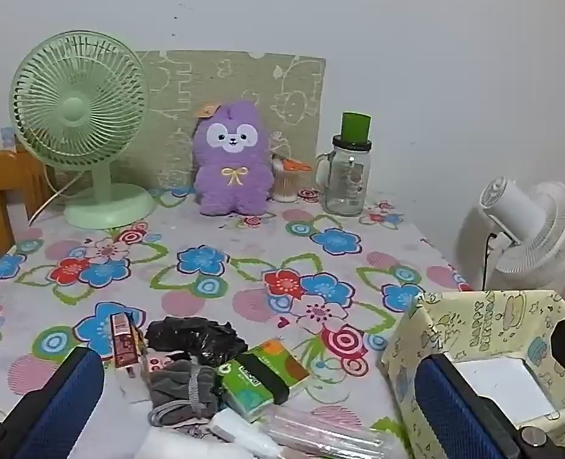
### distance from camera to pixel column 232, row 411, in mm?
about 277 millimetres

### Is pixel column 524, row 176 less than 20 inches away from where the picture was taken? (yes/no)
no

